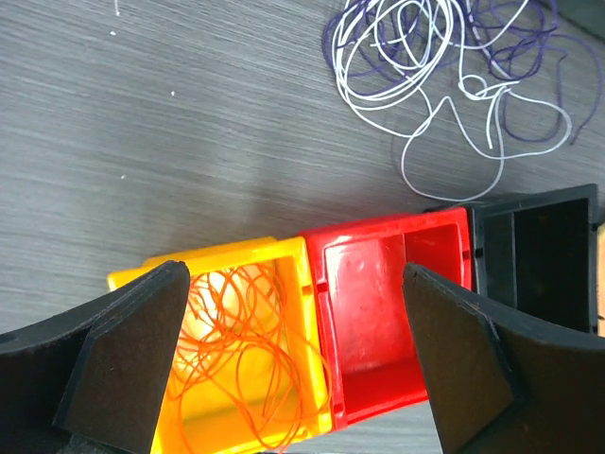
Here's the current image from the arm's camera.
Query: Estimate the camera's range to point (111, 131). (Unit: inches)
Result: About 10.6 inches.
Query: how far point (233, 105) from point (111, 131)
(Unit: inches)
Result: About 3.6 inches.
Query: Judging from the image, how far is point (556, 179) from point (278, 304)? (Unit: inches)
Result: About 12.2 inches.
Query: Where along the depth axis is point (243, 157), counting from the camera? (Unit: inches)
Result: About 11.7 inches.
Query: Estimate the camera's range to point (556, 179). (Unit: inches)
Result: About 14.8 inches.
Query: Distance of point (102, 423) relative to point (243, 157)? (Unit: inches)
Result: About 9.2 inches.
